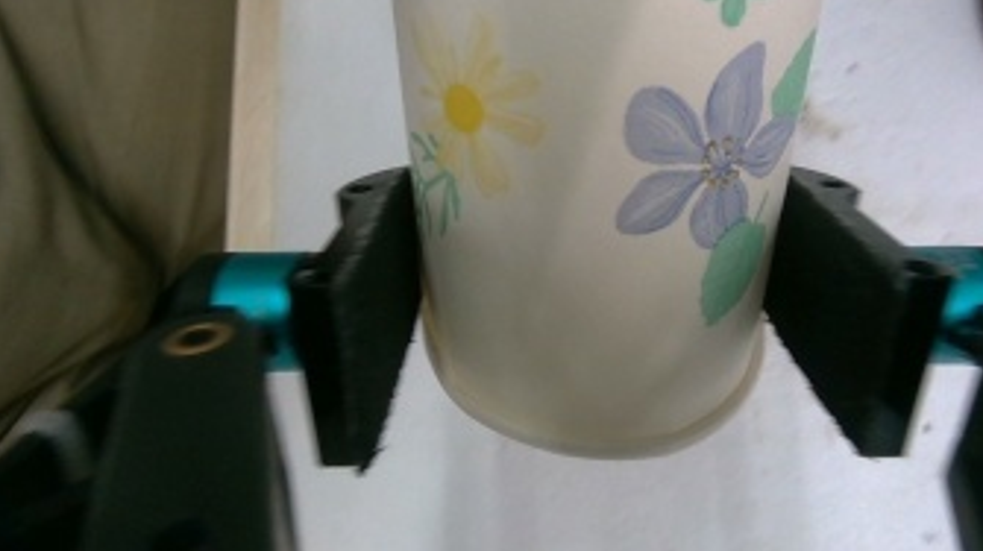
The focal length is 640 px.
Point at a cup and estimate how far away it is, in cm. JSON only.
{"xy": [605, 19], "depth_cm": 6.9}
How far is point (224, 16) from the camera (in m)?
0.309
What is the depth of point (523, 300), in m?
0.088
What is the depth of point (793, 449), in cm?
19.2
